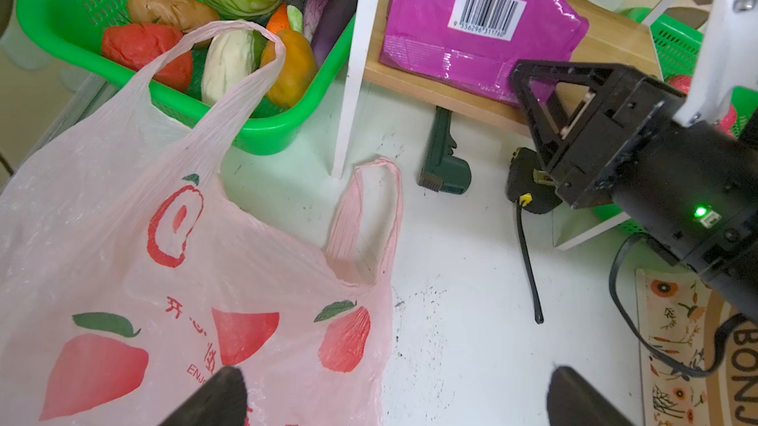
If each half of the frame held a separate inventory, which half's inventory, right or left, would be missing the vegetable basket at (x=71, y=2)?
Right.

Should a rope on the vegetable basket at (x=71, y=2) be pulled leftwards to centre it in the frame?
No.

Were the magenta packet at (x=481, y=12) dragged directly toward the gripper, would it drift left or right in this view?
Left.

